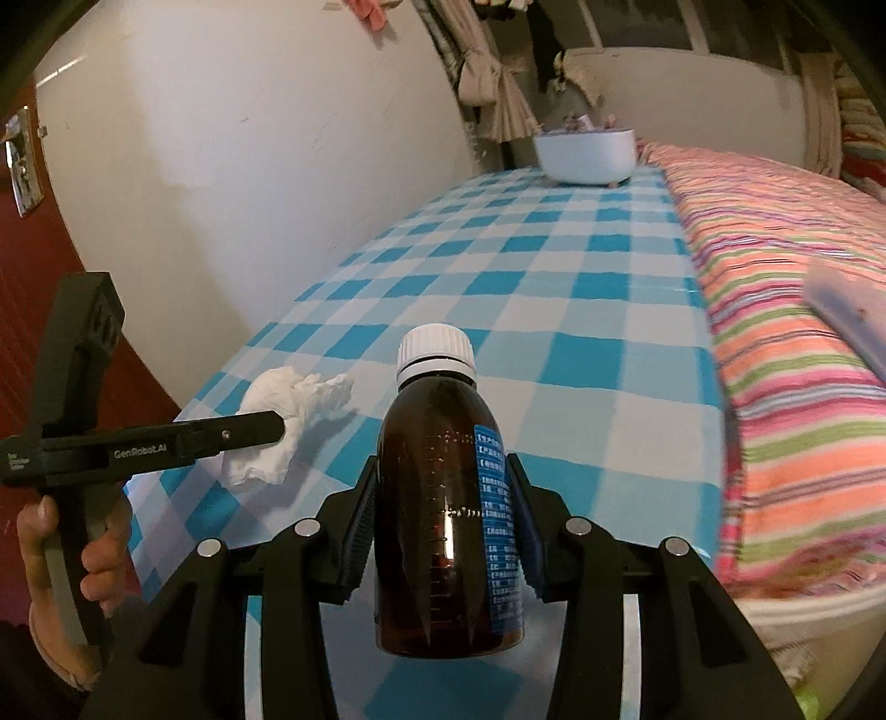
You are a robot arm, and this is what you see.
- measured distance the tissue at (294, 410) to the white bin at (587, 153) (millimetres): 645
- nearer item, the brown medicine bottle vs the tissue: brown medicine bottle
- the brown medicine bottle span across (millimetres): 38
